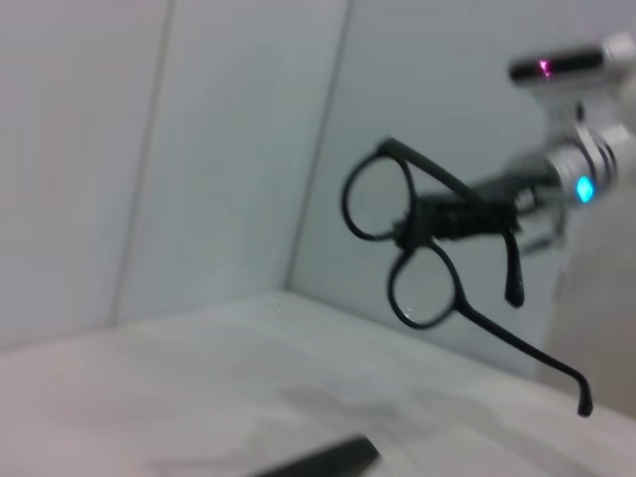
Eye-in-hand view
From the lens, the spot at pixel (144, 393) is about 20.7 inches away.
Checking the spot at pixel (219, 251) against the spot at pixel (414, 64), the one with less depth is the spot at pixel (219, 251).
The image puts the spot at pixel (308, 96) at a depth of 34.0 inches.
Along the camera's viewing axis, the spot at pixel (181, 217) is 26.6 inches out.
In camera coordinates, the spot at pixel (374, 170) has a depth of 36.6 inches.
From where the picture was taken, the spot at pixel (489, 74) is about 33.7 inches away.
